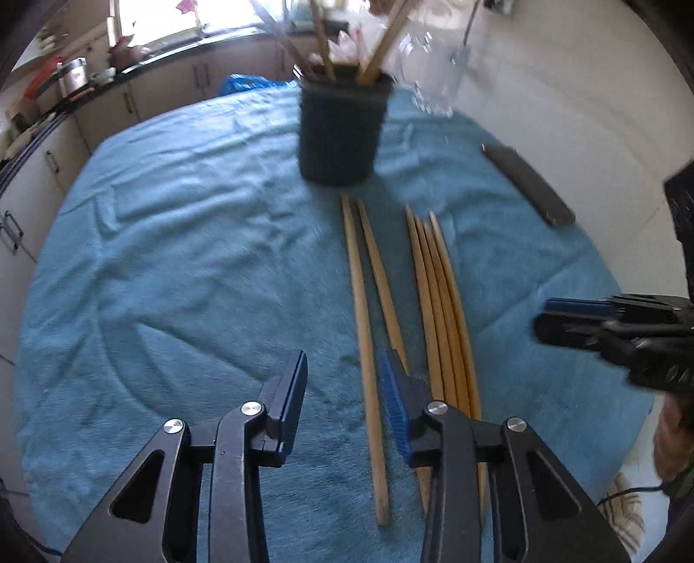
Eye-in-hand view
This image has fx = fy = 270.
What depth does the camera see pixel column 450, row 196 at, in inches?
Approximately 9.6 in.
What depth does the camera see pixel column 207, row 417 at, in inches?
Approximately 4.8 in.
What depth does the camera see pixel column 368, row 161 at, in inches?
Approximately 8.6 in.
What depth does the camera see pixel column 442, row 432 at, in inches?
Approximately 2.6 in.
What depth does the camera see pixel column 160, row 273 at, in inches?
Approximately 6.5 in.
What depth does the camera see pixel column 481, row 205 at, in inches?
Approximately 9.7 in.
